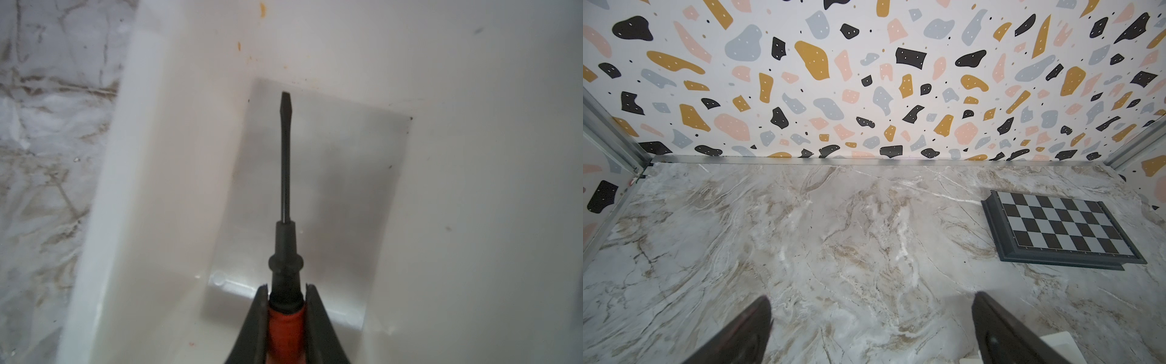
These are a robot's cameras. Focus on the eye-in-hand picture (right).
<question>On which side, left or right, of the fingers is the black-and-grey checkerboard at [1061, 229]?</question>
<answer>right</answer>
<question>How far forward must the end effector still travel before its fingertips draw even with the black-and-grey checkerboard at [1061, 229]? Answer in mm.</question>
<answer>238</answer>
